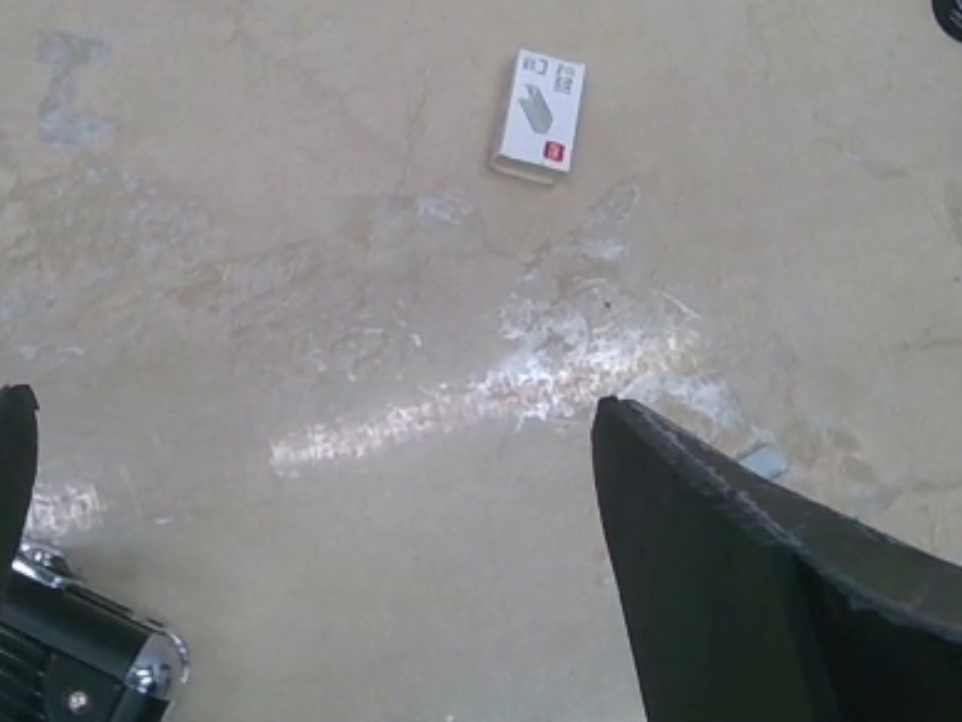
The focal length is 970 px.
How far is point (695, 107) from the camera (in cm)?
43.7
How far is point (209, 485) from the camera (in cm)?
36.3
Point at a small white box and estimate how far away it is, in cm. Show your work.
Location: (546, 85)
Endpoints: (505, 109), (576, 125)
Span in the image = √((576 - 505)² + (125 - 109)²) = 73 px
Real span ≈ 3.1 cm
Depth = focal length × real span / span in the image = 970 × 3.1 / 73 = 41.2 cm
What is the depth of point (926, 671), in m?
0.063
